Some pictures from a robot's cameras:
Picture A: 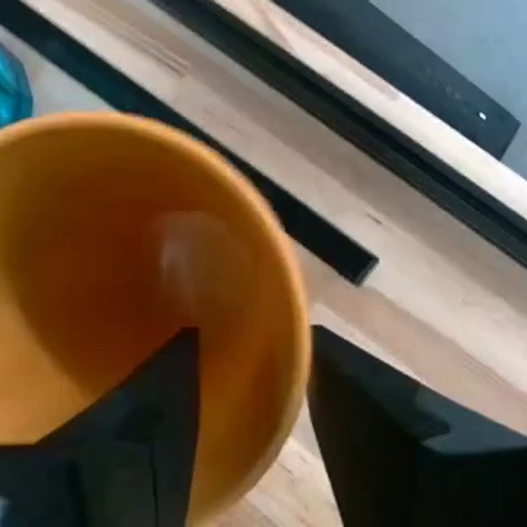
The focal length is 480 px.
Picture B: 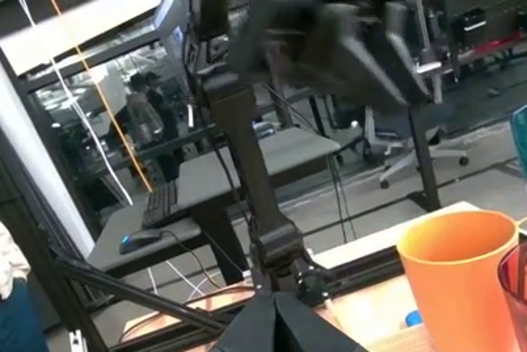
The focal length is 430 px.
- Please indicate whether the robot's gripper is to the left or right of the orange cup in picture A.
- Right
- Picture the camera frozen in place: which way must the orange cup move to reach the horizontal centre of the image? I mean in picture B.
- Left
